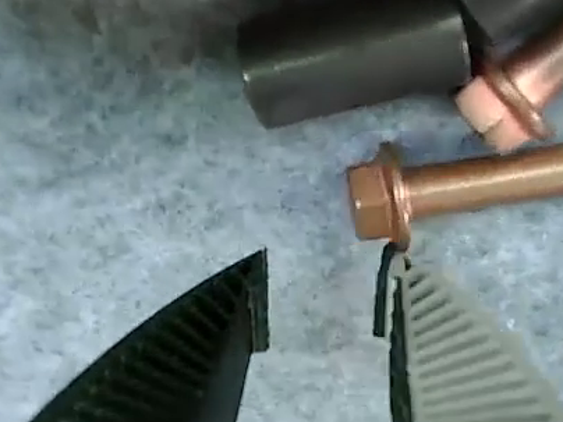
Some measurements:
Measured point to point, the spot at <289, 293> and the loose black sleeve near <354, 64> are 2.4 inches apart.
Between the loose black sleeve near <354, 64> and the spot at <417, 153>, the one more in the foreground is the loose black sleeve near <354, 64>.
Between the spot at <110, 333> and the spot at <466, 316>, the one that comes first in depth is the spot at <466, 316>.
In terms of distance to the camera, between the spot at <363, 383> and the spot at <70, 84> the larger belongs to the spot at <363, 383>.
